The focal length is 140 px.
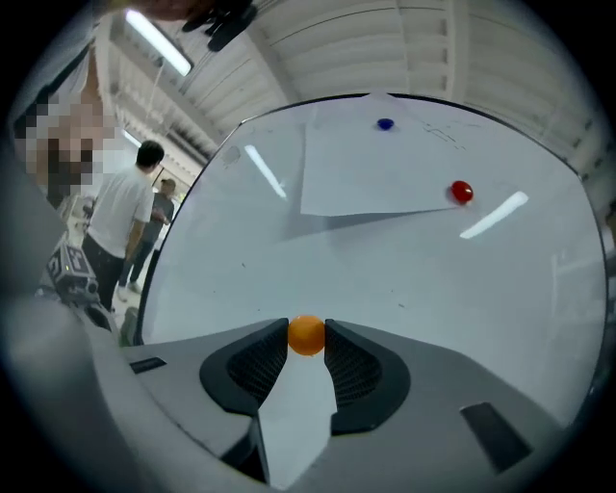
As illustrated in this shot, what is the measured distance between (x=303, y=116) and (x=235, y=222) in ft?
1.031

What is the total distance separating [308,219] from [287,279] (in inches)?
3.22

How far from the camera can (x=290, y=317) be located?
0.503 feet

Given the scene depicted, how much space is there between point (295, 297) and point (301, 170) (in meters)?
0.193

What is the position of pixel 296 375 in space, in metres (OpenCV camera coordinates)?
(-0.013, 0.143, 0.128)

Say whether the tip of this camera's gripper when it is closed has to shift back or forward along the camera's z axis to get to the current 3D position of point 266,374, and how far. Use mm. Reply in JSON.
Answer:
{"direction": "back", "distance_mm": 33}

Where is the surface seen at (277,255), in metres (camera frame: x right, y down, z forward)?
(-0.041, 0.014, 0.186)

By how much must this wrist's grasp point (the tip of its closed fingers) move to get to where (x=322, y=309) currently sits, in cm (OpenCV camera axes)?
(2.2, 1.5, 3.8)

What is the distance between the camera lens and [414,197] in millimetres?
147

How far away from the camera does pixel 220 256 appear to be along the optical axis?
0.742ft

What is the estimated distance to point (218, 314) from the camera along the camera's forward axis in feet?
0.622

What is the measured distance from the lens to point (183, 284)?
0.248 metres

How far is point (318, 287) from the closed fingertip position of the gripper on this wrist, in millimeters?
51

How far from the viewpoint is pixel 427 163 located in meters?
0.152

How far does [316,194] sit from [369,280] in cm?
13.2

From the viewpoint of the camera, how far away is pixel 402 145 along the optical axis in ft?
0.573

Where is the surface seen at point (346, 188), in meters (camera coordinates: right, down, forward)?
(0.049, -0.076, 0.182)

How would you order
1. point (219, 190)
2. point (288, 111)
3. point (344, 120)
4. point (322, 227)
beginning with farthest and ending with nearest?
1. point (288, 111)
2. point (219, 190)
3. point (344, 120)
4. point (322, 227)

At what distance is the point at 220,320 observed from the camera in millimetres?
185

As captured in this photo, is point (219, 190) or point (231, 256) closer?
point (231, 256)

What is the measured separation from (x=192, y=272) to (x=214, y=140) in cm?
299.3

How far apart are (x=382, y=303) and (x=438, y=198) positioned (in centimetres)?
14.0

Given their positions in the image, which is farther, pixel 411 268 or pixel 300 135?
pixel 300 135

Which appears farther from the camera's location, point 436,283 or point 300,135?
point 300,135

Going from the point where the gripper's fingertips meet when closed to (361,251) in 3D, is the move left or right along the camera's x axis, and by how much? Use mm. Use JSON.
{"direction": "right", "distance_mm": 63}

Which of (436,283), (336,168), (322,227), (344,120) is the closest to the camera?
(436,283)

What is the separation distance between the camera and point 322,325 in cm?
10.4
